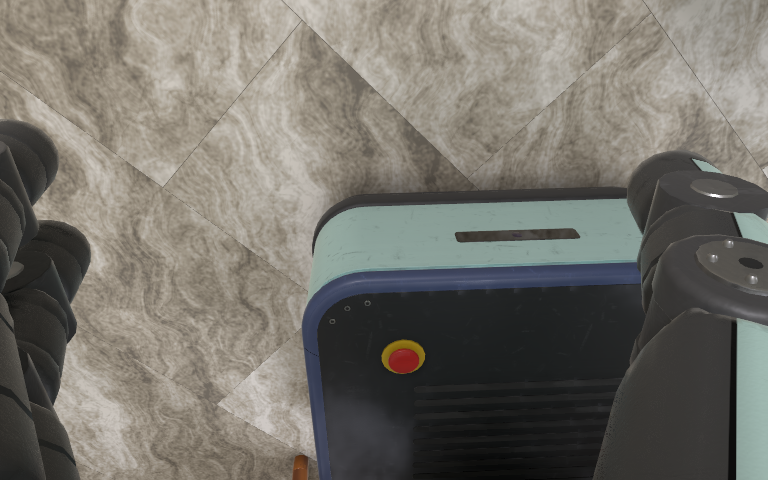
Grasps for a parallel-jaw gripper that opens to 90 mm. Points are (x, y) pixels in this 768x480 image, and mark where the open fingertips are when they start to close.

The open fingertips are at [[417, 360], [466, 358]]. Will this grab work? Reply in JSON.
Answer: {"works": false, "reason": "finger_hits_object"}

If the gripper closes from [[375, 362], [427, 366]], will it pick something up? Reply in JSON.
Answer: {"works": true}

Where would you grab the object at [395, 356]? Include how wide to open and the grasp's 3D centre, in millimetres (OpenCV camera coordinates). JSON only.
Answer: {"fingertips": [[378, 359], [427, 354]], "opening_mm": 53, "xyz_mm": [21, 127, 567]}

